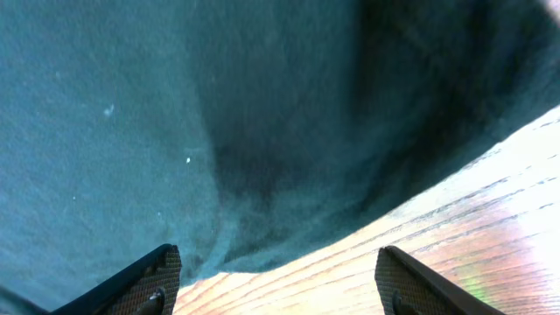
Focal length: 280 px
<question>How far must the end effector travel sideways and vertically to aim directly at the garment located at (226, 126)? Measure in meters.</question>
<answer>left 0.018 and up 0.040</answer>
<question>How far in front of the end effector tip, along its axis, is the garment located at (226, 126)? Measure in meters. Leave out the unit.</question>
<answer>0.021</answer>
